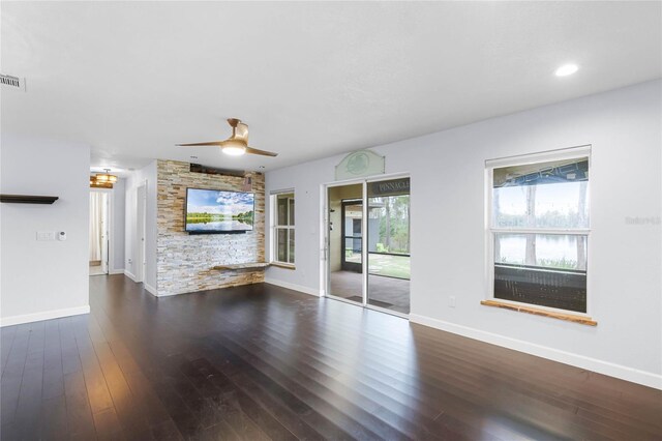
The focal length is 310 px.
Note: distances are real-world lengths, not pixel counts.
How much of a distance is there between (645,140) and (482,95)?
4.67 feet

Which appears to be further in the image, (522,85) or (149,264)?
(149,264)

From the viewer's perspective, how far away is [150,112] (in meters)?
3.45

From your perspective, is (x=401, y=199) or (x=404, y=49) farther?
(x=401, y=199)

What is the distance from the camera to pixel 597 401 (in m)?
2.48

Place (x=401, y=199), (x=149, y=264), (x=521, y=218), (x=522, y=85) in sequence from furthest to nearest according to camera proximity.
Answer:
1. (x=149, y=264)
2. (x=401, y=199)
3. (x=521, y=218)
4. (x=522, y=85)

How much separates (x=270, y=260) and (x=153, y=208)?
266cm

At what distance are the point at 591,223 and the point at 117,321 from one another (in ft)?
19.3

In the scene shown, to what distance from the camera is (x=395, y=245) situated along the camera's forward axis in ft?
16.9

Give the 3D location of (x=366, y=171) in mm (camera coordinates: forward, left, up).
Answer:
(5148, -589, 810)

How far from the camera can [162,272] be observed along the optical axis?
5926 mm

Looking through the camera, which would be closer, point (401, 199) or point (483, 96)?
point (483, 96)

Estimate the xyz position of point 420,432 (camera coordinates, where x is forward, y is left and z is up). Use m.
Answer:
(2.09, -0.60, -1.42)

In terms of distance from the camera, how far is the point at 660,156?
2.68m

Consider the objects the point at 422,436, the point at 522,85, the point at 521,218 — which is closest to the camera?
the point at 422,436

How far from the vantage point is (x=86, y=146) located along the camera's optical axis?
4.79m

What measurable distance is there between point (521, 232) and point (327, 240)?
11.2 ft

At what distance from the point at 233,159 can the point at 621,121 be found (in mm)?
5568

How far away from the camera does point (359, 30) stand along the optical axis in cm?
202

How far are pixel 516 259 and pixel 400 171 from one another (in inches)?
75.8

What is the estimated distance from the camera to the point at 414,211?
4.48 meters

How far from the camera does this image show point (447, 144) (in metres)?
4.12

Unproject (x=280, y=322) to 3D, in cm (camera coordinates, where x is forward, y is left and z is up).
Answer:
(439, 71, -143)
